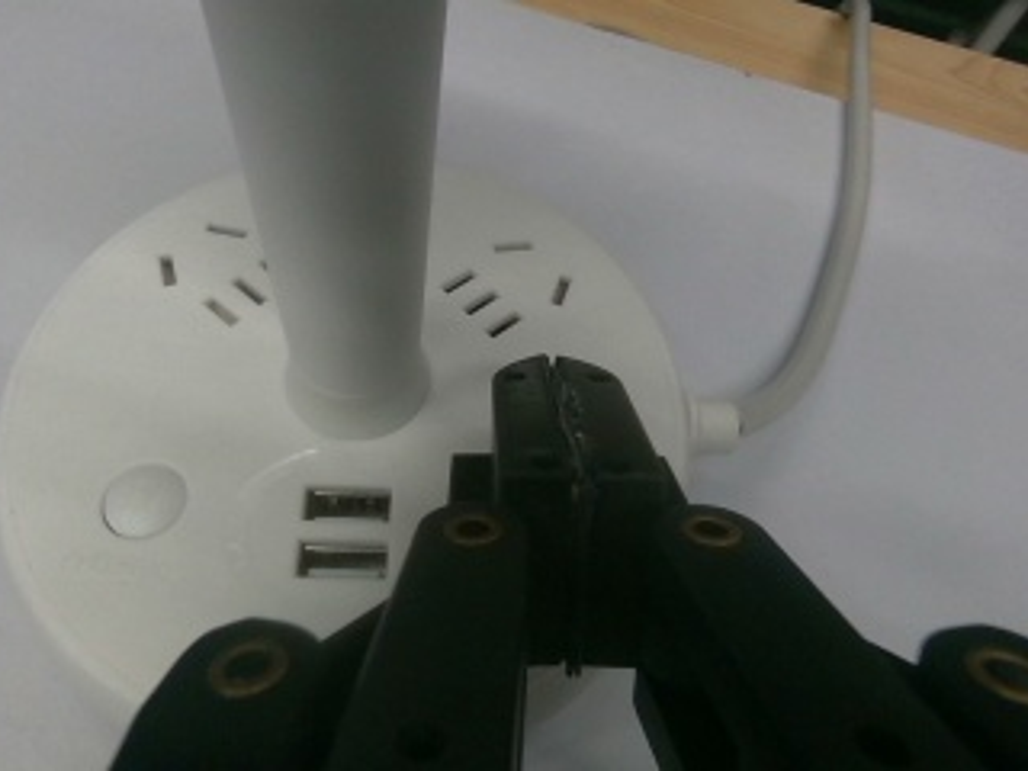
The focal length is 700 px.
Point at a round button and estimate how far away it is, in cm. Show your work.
Position in the image: (142, 499)
Opposite edges: (101, 502), (184, 502)
Size in pixels = 184 - 101 = 83 px
Real size ≈ 1.2 cm
Distance = focal length × real size / size in pixels = 700 × 1.2 / 83 = 10.1 cm
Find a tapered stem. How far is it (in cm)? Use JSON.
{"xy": [326, 194], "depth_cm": 7.4}
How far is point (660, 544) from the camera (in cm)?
7.1
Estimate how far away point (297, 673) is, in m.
0.056
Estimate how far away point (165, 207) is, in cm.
13.5
